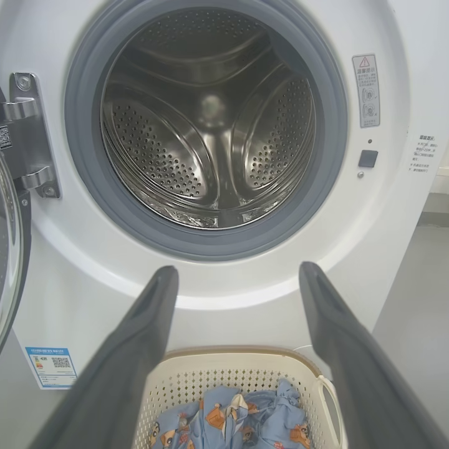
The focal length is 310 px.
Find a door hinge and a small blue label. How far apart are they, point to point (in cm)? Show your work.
Door hinge: at (12, 119), depth ≈ 30.2 cm
Small blue label: at (51, 360), depth ≈ 50.2 cm
Gap across the image ≈ 33.5 cm
Depth gap = 50.2 − 30.2 = 20.0 cm
Straight-line distance = √(gap across the image² + depth gap²) = √(33.5² + 20.0²) = 39.0 cm
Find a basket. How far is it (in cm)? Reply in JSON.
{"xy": [248, 368], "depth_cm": 53.7}
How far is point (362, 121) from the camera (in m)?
0.380
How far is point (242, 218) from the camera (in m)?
0.468
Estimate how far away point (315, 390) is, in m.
0.491
